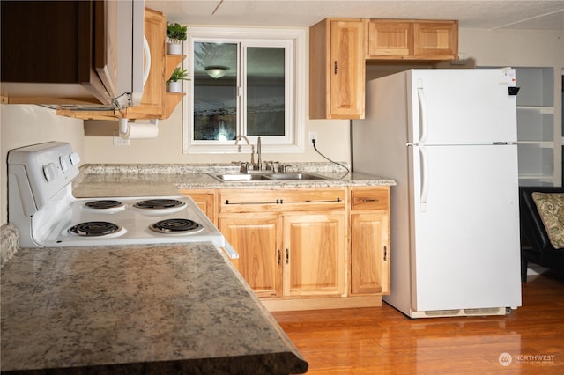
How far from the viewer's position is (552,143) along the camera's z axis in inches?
205

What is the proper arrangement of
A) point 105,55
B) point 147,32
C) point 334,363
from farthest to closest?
1. point 147,32
2. point 334,363
3. point 105,55

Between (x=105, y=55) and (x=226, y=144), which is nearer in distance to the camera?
(x=105, y=55)

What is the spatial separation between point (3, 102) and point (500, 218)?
3320 millimetres

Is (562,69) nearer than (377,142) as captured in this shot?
No

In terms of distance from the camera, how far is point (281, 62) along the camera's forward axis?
15.9ft

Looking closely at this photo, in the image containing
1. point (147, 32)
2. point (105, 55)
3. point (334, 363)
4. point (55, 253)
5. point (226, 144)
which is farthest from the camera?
point (226, 144)

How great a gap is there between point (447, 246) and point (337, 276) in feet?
2.51

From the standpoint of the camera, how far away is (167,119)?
181 inches

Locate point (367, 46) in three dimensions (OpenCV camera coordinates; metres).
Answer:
(0.63, -1.04, 4.47)

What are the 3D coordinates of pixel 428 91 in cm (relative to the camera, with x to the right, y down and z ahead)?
(95, -62, 393)

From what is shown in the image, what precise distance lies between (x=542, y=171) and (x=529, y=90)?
0.71 m

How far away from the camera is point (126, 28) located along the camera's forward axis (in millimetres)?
1249

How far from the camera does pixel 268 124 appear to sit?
4879 mm

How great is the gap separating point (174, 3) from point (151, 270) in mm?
2799

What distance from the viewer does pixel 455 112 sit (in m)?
3.97

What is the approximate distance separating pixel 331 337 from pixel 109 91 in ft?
9.29

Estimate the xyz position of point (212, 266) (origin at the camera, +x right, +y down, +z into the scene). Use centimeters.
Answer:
(-18, 20, 154)

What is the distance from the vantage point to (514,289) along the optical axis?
13.3 feet

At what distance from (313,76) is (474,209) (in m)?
1.62

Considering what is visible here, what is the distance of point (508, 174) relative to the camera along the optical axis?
405 centimetres

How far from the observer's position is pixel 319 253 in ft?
13.7

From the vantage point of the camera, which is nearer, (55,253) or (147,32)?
(55,253)
